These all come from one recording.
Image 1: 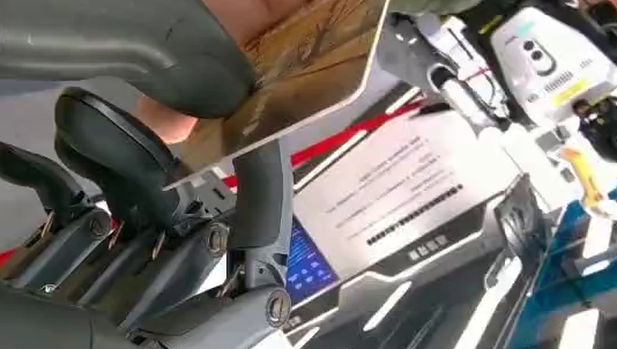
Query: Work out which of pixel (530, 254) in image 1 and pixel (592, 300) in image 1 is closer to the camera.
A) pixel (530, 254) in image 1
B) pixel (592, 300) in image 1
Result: B) pixel (592, 300) in image 1
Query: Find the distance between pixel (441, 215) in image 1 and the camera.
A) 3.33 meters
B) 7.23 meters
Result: B) 7.23 meters
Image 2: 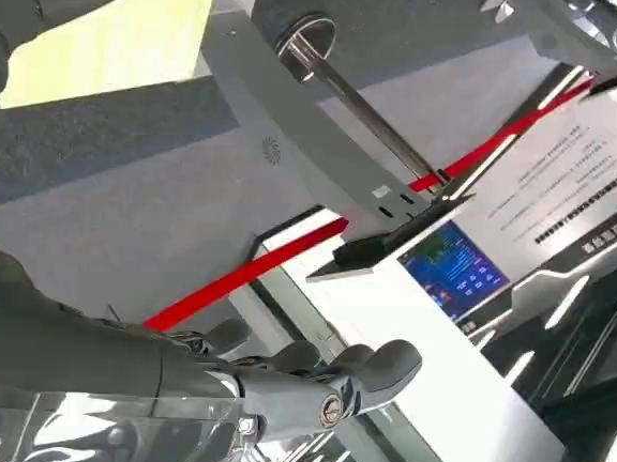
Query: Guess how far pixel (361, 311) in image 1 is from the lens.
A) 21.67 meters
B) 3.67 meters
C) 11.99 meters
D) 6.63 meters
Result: D) 6.63 meters
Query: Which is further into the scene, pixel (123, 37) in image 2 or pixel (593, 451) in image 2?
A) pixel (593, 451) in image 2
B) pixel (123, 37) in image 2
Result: A) pixel (593, 451) in image 2
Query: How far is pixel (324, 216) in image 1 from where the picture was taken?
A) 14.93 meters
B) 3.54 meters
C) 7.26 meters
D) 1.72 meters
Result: C) 7.26 meters
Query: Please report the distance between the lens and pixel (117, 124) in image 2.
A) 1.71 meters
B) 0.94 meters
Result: A) 1.71 meters
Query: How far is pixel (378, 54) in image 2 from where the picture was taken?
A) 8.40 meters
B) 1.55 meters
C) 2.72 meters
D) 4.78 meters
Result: C) 2.72 meters
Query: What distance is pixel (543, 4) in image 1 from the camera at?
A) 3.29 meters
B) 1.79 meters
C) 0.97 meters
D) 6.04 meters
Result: B) 1.79 meters
